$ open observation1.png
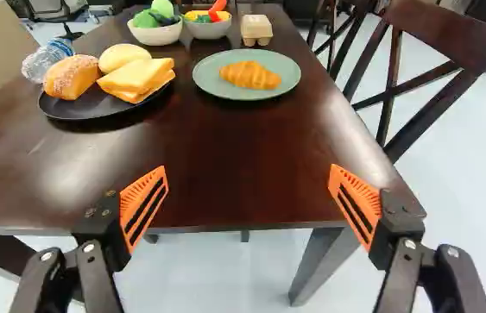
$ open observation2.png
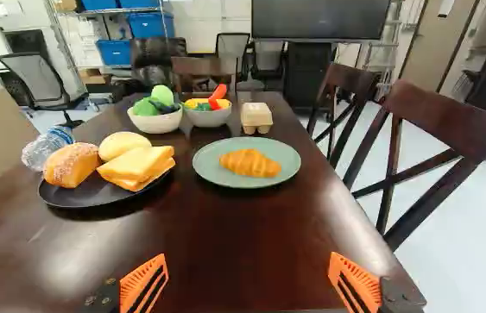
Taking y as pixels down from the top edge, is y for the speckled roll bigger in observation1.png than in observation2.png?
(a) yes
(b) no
b
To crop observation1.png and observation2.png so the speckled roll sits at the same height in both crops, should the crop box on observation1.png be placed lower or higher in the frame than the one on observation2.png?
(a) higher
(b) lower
a
